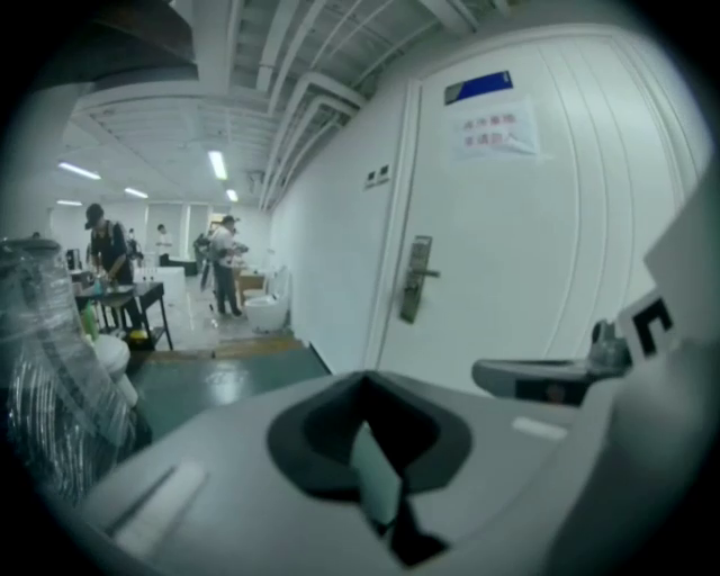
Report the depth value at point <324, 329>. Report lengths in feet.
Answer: Point <324, 329> sits about 4.5 feet away.
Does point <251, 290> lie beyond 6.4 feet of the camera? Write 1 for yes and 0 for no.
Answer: 1
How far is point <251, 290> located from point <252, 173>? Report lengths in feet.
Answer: I'd say 7.7 feet.
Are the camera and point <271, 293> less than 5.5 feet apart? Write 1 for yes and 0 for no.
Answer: 0
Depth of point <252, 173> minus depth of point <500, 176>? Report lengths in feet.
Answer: by 7.5 feet
